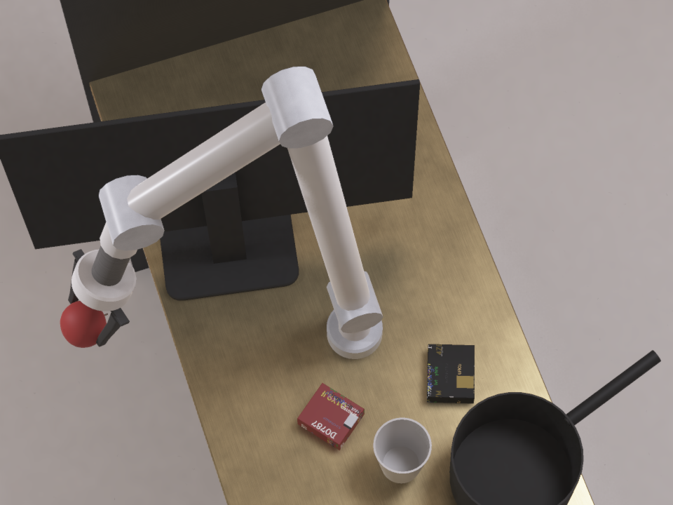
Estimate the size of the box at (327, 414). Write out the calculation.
Physical size ~ 8.2 cm
Edge pixels: (309, 402), (352, 430)
Size in the image = sqrt((352 - 309)**2 + (430 - 402)**2) = 51 px
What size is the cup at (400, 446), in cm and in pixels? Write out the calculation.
Physical size ~ 9.5 cm
Edge pixels: (383, 473), (418, 422)
Size in the image = sqrt((418 - 383)**2 + (473 - 422)**2) = 62 px
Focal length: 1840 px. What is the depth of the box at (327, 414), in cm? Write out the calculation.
Depth = focal length * physical size / size in the image = 1840 * 8.2 / 51 = 295.8 cm
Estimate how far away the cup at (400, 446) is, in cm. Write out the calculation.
Depth = focal length * physical size / size in the image = 1840 * 9.5 / 62 = 281.9 cm
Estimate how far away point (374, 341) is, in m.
2.94
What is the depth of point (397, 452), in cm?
289.8
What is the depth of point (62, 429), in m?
3.79
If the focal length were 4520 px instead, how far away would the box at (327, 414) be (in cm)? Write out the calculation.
Depth = focal length * physical size / size in the image = 4520 * 8.2 / 51 = 726.7 cm
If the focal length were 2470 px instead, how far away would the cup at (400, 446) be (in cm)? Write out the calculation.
Depth = focal length * physical size / size in the image = 2470 * 9.5 / 62 = 378.5 cm
